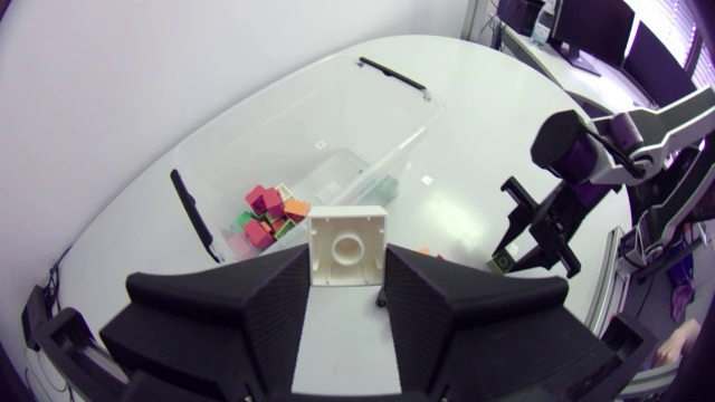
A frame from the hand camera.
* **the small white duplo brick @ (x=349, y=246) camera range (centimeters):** 9.9
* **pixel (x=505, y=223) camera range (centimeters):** 36.6
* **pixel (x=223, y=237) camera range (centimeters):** 20.3
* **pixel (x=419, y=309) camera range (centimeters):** 5.8
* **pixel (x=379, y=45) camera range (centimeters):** 71.4
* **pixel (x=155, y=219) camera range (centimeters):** 38.8
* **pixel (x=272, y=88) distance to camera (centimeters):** 29.5
